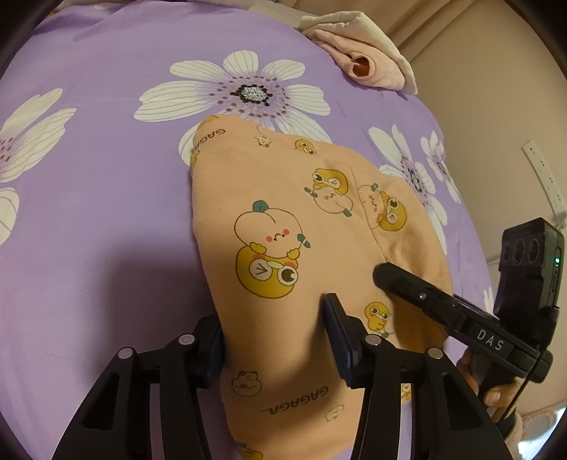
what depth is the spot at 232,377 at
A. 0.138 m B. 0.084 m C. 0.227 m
B
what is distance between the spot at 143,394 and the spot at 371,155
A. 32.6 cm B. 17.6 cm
A
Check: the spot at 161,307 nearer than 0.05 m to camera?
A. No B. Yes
A
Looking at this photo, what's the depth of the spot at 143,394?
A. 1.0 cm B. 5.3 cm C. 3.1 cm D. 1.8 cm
B
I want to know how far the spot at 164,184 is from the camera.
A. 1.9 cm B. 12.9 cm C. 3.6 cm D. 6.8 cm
B
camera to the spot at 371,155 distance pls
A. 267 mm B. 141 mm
A
